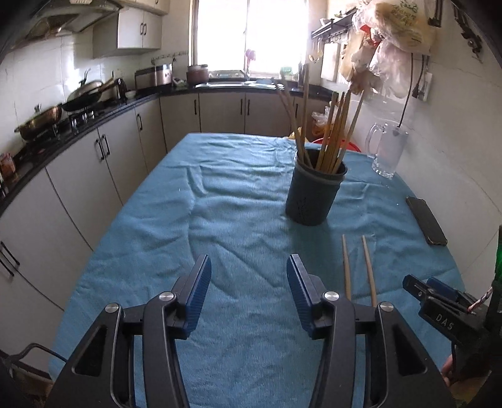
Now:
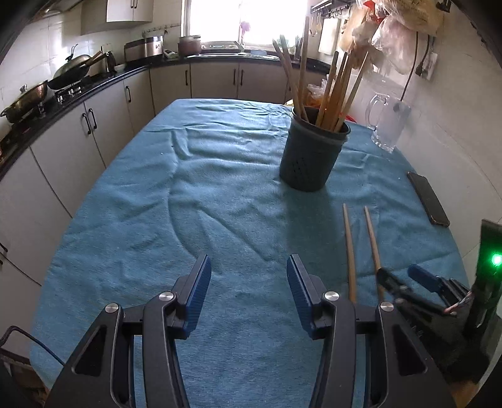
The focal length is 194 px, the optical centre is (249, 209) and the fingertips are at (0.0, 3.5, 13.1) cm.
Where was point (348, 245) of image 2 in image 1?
[346, 271]
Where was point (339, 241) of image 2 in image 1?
[338, 268]
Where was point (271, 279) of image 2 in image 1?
[278, 301]
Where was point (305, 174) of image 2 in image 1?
[308, 211]
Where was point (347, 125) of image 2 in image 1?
[345, 163]
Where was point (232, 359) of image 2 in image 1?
[245, 367]
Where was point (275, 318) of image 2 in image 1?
[281, 333]
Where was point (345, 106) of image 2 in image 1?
[347, 135]
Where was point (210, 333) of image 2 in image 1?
[227, 346]
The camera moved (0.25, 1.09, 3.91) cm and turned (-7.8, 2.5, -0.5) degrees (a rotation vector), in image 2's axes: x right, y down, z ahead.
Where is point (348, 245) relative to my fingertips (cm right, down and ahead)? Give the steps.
Match in image 1: (346, 271)
Lens distortion: too large to triangulate
Estimated depth ≈ 21.2 cm
Right of the camera ≈ 12.1 cm
Down from the camera ≈ 4.4 cm
Offset = (right, down, depth) − fingertips = (12.1, 4.4, 21.2) − (0.0, 3.5, 13.1) = (12.1, 0.9, 8.1) cm
Between the fingers? no
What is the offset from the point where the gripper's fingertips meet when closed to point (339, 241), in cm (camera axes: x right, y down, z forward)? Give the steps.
Match in image 1: (338, 268)
Lens distortion: too large to triangulate
Estimated depth ≈ 21.8 cm
Right of the camera ≈ 11.1 cm
Down from the camera ≈ 3.9 cm
Offset = (right, down, depth) − fingertips = (11.1, 3.9, 21.8) − (0.0, 3.5, 13.1) = (11.1, 0.4, 8.7) cm
Between the fingers? no
